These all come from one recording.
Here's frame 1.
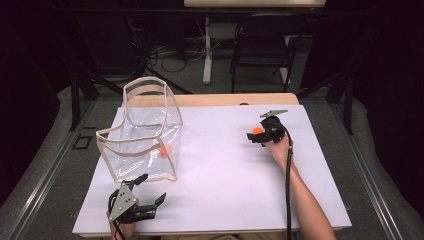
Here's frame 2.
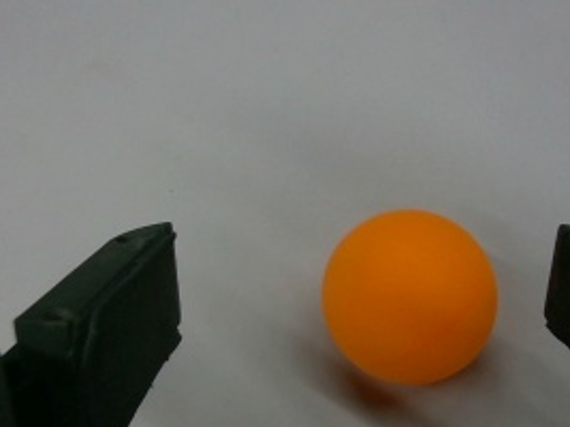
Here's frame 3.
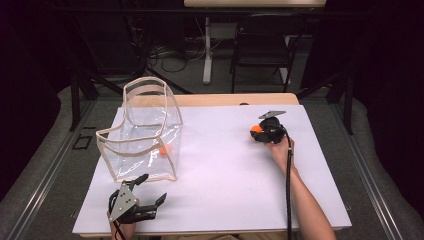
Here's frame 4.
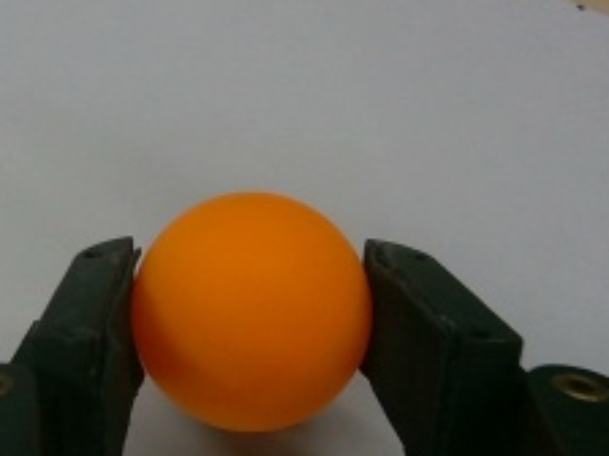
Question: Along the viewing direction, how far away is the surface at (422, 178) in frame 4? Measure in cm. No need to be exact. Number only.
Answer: 17

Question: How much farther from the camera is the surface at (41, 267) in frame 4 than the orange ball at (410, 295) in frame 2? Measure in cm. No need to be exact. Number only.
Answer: 4

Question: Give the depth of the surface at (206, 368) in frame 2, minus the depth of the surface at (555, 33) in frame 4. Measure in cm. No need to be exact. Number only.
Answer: -8

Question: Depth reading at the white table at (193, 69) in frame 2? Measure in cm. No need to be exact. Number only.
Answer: 18

